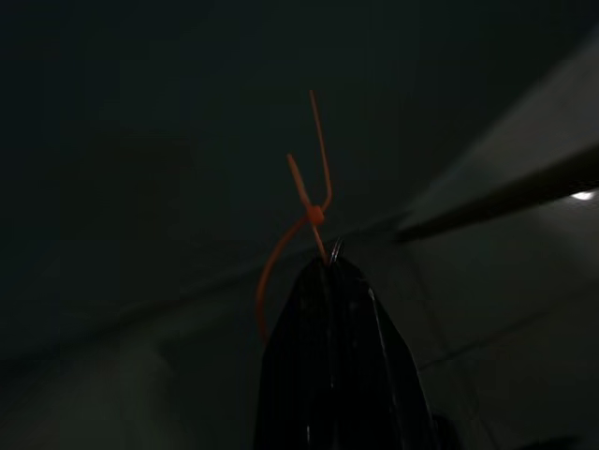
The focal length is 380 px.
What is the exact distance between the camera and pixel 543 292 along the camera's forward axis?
0.759m

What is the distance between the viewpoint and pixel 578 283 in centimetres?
77.3

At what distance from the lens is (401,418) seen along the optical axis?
0.212 ft

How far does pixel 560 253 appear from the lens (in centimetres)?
78.2

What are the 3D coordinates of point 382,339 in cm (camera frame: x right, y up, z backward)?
(1.7, -2.3, -7.7)

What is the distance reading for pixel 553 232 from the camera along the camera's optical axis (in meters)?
0.790

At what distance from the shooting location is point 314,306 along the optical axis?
8.5 cm

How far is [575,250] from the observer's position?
788mm

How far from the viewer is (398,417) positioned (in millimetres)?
65

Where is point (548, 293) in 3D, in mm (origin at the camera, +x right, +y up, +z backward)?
(505, -135, -760)

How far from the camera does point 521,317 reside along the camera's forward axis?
73.9 cm

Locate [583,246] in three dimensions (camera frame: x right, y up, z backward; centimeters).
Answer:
(60.1, -4.0, -79.2)
